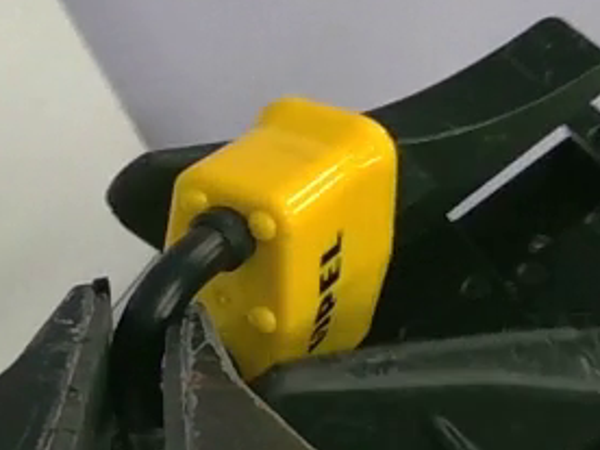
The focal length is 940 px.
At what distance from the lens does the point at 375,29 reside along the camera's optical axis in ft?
2.526

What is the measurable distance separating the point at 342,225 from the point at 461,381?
0.112 feet

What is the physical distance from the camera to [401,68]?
0.783 meters

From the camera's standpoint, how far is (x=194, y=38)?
0.815 meters

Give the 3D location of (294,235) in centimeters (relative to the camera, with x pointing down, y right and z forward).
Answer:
(0.2, -0.1, 15.4)

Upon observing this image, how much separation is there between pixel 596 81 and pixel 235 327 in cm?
10.9

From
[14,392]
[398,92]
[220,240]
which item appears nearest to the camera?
[14,392]

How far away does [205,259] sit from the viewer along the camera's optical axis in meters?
0.144

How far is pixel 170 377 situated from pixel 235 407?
1.3 cm

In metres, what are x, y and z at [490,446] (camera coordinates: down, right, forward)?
(0.036, 0.031, 0.161)

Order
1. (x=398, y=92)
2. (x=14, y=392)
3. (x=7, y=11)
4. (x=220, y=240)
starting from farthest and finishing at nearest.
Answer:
1. (x=398, y=92)
2. (x=7, y=11)
3. (x=220, y=240)
4. (x=14, y=392)

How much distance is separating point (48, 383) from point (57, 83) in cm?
68.0

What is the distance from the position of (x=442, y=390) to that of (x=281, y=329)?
0.029 m

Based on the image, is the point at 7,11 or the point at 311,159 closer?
the point at 311,159

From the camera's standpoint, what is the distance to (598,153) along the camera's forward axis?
22.7 cm

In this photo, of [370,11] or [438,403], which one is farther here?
[370,11]

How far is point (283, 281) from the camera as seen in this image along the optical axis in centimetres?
15.8

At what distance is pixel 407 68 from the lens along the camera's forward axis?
2.565 feet

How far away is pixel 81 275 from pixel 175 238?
1.881ft

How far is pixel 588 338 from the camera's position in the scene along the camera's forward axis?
0.550 ft

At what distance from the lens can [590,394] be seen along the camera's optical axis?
15.9 cm

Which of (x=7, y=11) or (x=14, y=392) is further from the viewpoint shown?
(x=7, y=11)

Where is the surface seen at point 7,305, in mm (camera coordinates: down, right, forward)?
(56, -204, 637)
